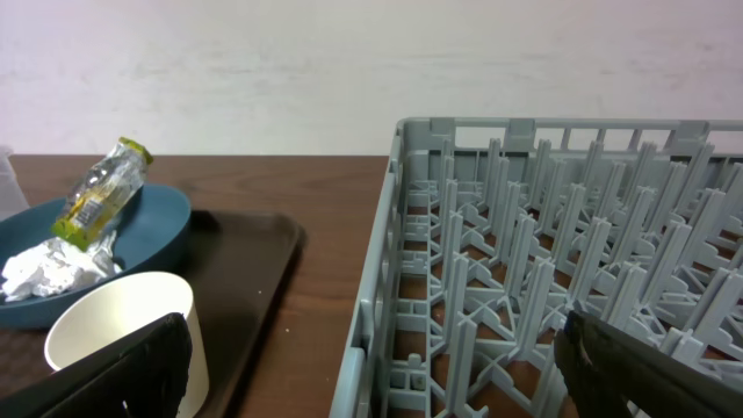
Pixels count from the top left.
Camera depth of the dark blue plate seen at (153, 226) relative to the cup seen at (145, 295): farther.
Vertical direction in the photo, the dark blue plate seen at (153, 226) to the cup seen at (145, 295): down.
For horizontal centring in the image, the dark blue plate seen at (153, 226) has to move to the right.
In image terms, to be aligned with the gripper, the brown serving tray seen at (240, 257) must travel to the right.
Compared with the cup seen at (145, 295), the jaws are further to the right in the image.
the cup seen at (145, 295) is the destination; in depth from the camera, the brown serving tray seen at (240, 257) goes closer
